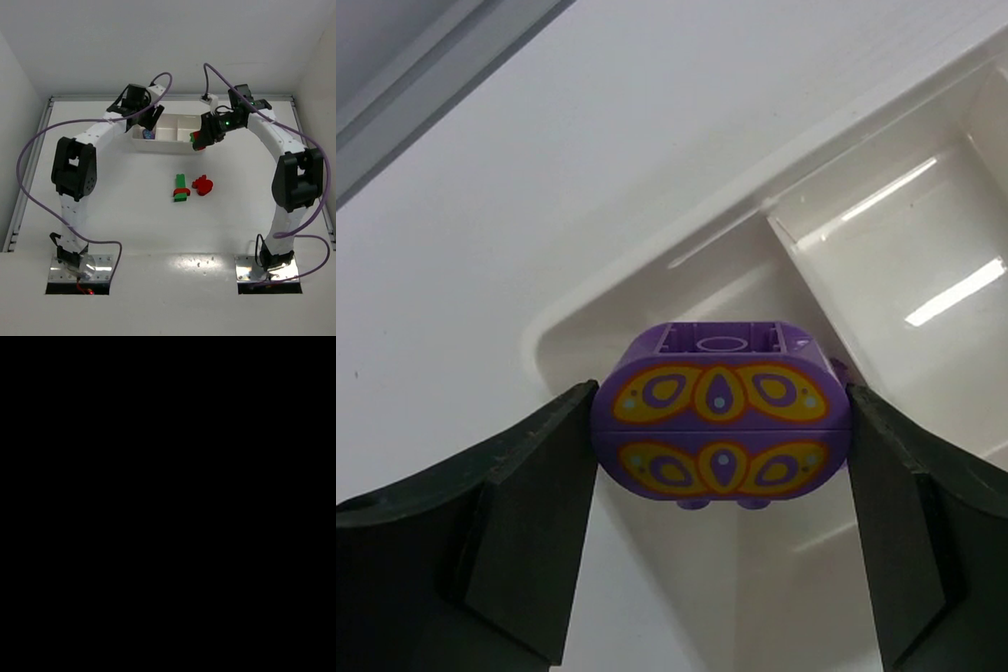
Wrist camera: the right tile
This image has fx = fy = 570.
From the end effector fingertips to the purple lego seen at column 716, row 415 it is 27 millimetres.
